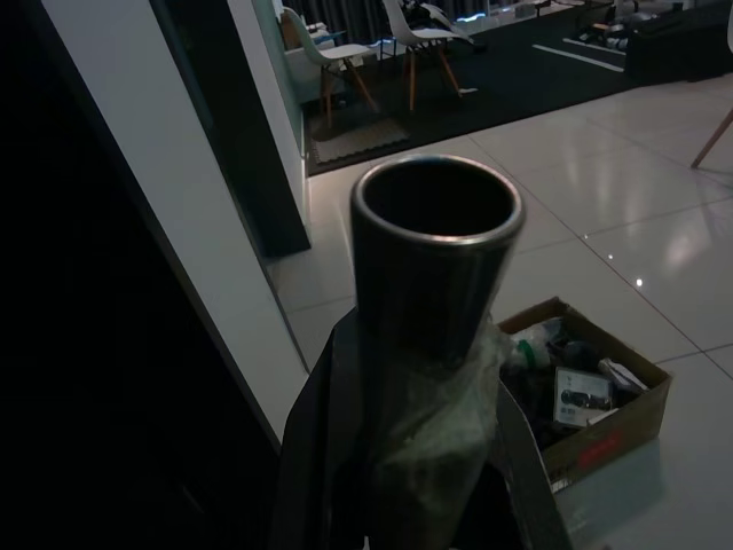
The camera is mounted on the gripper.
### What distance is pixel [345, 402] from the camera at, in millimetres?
71 mm

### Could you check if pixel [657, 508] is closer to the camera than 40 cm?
no

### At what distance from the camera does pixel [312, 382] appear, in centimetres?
7.9 cm

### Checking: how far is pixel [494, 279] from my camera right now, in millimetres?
64 mm

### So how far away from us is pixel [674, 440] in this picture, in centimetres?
91.2 cm

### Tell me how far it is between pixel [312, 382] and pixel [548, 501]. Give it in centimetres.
4.2 cm

